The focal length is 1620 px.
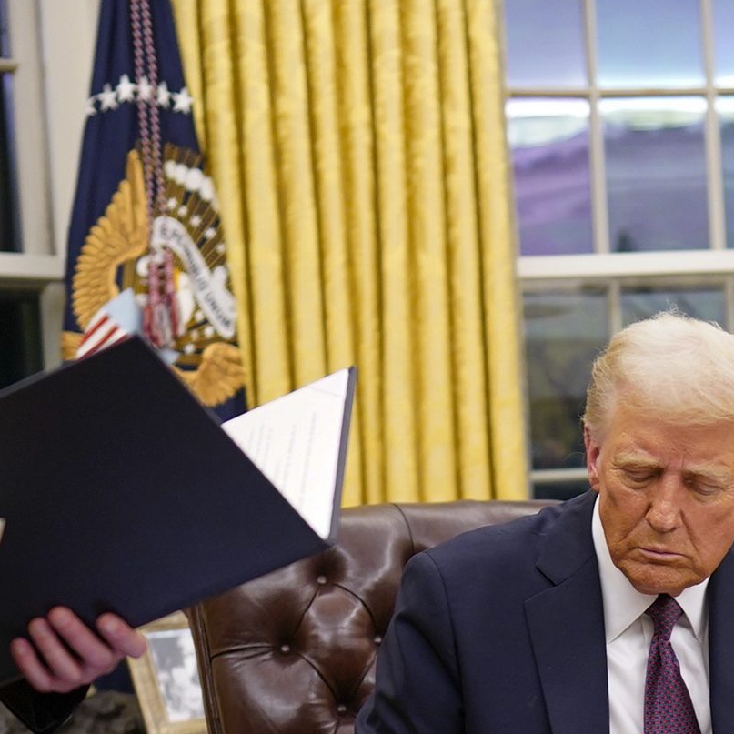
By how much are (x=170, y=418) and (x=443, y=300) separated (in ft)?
8.40

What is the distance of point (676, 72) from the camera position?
168 inches

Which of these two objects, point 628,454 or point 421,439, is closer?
point 628,454

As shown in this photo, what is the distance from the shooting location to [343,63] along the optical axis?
11.9 ft

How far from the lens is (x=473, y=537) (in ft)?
6.47

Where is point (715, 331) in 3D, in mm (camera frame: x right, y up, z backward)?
(396, 37, -1895)

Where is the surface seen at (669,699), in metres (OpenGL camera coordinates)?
(0.34, -0.37, -1.82)

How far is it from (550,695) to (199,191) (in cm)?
188

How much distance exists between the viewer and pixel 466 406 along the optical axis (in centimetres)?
362

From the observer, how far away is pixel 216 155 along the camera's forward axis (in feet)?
11.6

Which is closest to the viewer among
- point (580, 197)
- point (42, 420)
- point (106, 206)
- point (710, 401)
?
point (42, 420)

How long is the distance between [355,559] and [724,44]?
2.45m

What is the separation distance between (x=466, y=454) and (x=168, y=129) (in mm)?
946

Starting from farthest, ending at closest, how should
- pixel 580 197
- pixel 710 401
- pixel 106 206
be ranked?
pixel 580 197 → pixel 106 206 → pixel 710 401

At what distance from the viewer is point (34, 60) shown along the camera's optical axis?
12.3 ft

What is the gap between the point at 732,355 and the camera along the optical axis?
1866 millimetres

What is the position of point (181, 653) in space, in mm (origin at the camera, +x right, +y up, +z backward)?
(-369, -569, -3184)

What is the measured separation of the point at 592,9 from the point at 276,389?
138 cm

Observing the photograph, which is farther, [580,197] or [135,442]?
[580,197]

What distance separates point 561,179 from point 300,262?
919 millimetres

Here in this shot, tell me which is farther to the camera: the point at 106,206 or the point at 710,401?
the point at 106,206

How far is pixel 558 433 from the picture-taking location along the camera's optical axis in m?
4.01

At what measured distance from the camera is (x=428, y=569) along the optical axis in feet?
6.33
